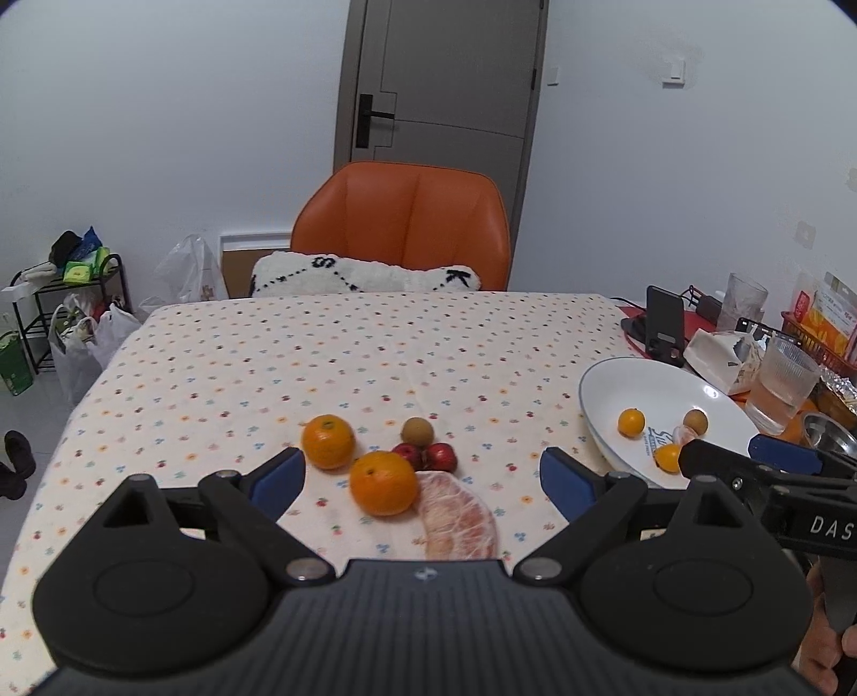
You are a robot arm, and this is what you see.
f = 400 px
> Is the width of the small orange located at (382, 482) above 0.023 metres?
yes
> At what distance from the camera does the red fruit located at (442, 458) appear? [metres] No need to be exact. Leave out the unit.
0.26
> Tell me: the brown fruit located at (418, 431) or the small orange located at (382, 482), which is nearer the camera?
small orange
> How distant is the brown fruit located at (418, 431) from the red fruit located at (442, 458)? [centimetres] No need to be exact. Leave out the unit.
3
